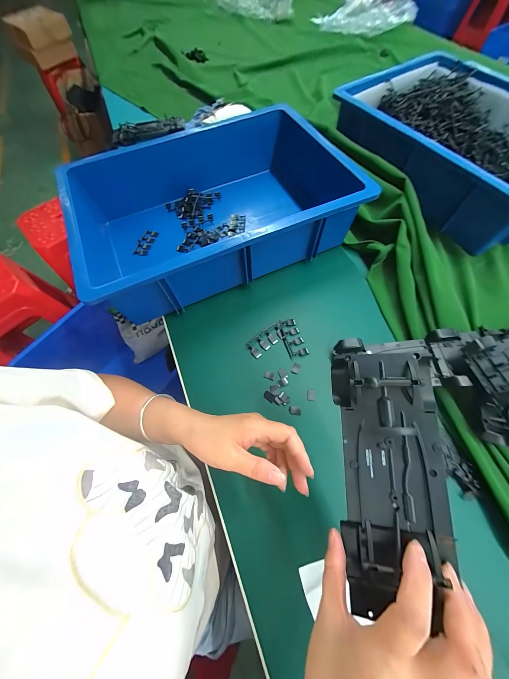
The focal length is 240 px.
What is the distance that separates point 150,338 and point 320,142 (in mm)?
1012

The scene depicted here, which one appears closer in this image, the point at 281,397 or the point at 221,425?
the point at 221,425

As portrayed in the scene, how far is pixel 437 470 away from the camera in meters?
0.169

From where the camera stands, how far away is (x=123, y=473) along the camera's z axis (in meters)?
0.210

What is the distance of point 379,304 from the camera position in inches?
15.59

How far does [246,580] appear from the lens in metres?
0.259

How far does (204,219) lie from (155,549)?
1.680 ft

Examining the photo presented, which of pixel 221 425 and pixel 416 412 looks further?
pixel 221 425

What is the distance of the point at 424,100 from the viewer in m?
0.450

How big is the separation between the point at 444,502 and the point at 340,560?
89 mm

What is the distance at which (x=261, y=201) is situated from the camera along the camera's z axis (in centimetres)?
51.8

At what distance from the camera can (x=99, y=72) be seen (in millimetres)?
858

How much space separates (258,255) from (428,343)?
276 mm

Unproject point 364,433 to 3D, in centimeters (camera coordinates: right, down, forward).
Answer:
(8.8, 7.4, 18.7)

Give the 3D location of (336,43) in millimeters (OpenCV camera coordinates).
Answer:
(252, -910, 725)

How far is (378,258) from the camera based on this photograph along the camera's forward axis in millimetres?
405

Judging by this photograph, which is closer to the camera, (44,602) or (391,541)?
(44,602)

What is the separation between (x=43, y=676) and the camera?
0.126 metres

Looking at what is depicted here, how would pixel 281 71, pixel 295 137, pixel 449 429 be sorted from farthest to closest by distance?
pixel 281 71, pixel 295 137, pixel 449 429

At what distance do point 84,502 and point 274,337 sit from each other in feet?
0.941

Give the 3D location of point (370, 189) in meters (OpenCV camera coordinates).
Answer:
(0.171, -0.220, 0.345)

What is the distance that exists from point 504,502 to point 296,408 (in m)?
0.245

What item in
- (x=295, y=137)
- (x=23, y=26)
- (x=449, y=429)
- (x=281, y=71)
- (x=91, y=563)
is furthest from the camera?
(x=23, y=26)
